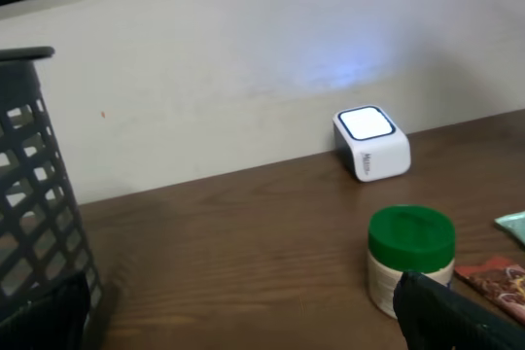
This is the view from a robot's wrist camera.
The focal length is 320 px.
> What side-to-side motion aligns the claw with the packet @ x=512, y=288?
Right by 23.1 cm
